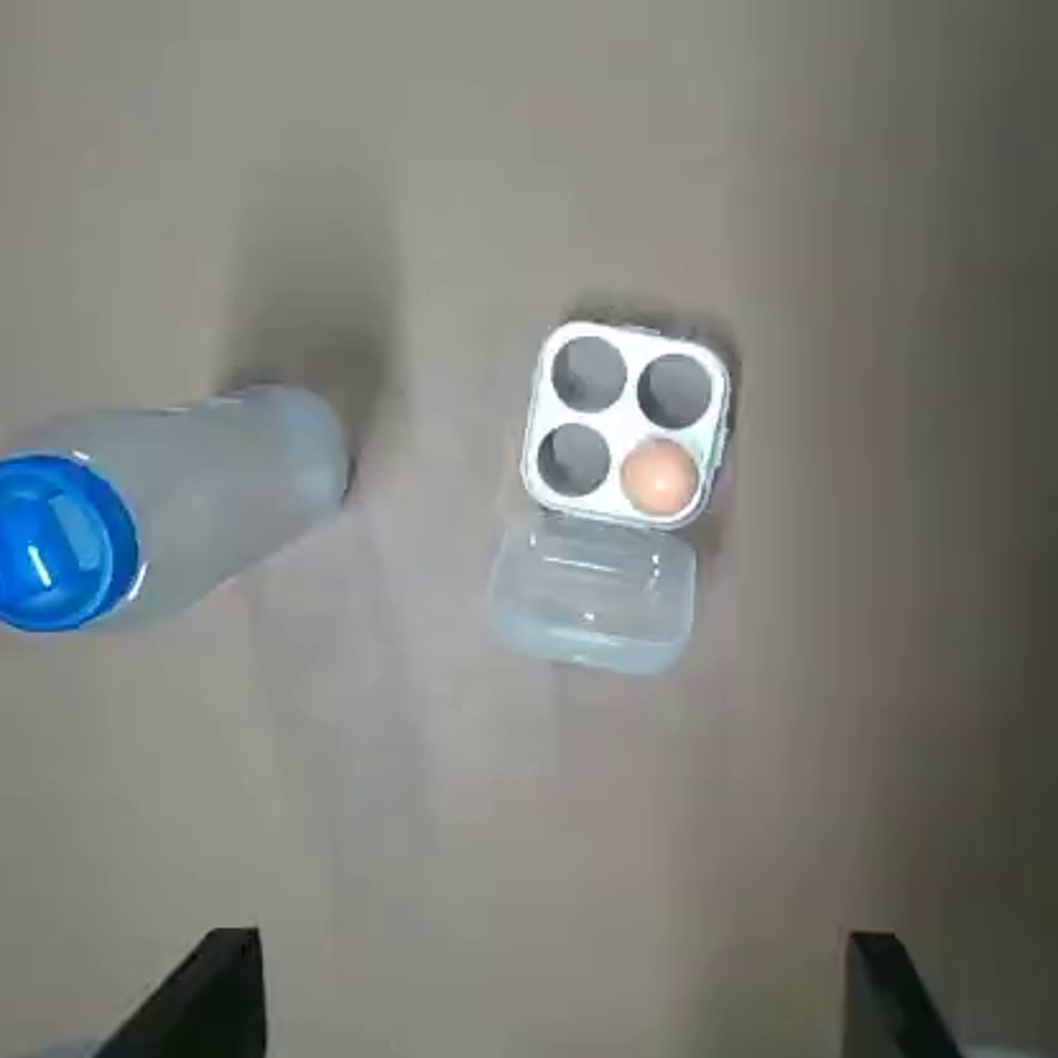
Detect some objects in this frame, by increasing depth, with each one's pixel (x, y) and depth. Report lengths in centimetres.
1. brown egg: [659, 478]; 52.3 cm
2. white tray: [618, 416]; 54.2 cm
3. egg carton: [600, 391]; 55.3 cm

